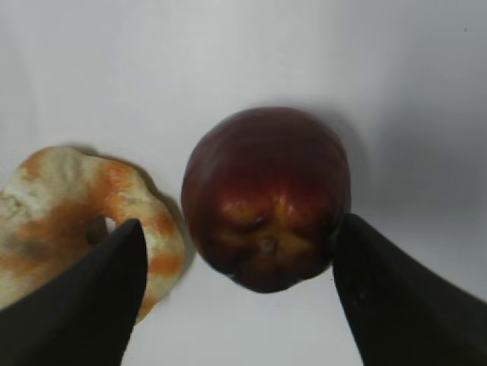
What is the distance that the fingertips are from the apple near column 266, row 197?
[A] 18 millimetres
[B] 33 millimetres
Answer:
[A]
